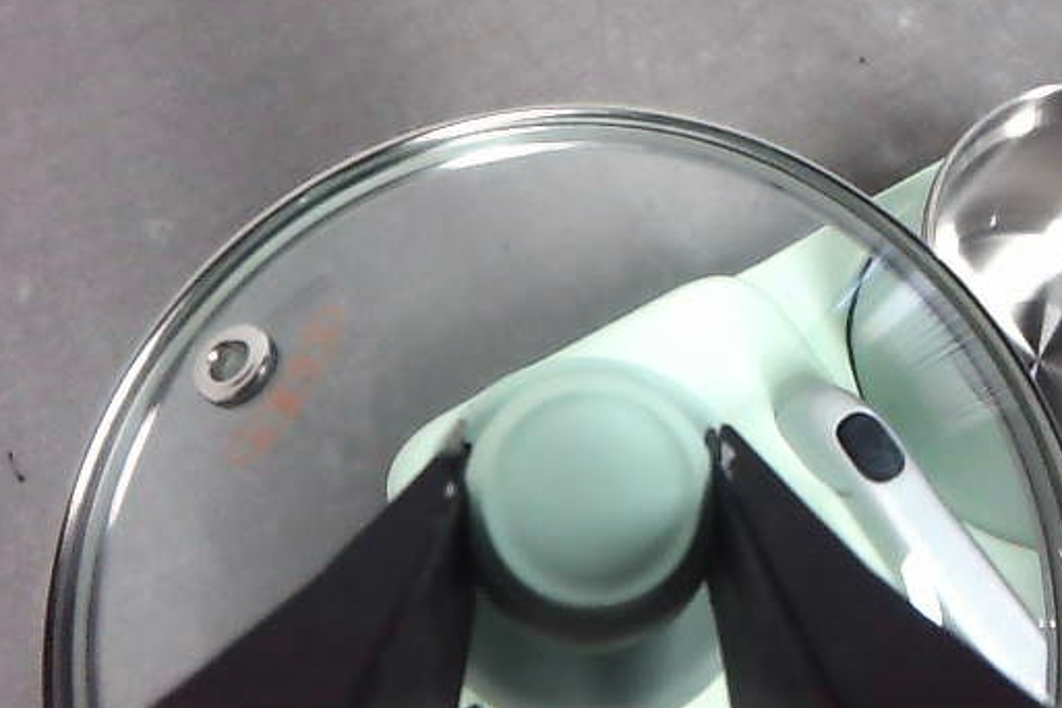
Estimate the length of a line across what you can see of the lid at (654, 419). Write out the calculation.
Actual size ≈ 15.1 cm
Edge pixels: (102, 419), (1044, 419)
Size in the image = 1044 - 102 = 942 px
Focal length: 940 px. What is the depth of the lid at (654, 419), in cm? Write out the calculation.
Depth = focal length × actual size / size in the image = 940 × 15.1 / 942 = 15.1 cm
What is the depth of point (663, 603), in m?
0.10
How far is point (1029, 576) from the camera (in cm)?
15.2
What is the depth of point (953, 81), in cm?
51.2
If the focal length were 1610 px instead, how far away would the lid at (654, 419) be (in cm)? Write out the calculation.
Depth = focal length × actual size / size in the image = 1610 × 15.1 / 942 = 25.8 cm
